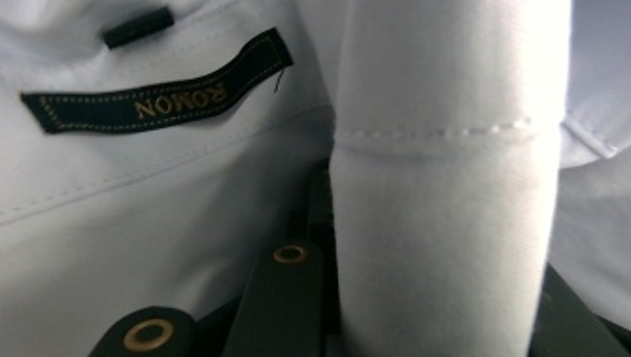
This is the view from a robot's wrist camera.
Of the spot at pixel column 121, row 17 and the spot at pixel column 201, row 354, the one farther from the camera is the spot at pixel column 121, row 17.
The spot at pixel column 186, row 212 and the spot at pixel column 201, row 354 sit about 1.9 inches from each other.
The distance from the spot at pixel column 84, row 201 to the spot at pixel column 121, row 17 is 1.8 inches.
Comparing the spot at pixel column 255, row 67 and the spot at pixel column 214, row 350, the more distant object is the spot at pixel column 255, row 67.
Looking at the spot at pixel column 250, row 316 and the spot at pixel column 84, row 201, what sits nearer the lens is the spot at pixel column 250, row 316.
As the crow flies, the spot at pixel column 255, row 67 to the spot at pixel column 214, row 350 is 3.1 inches.
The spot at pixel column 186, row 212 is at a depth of 4.3 inches.
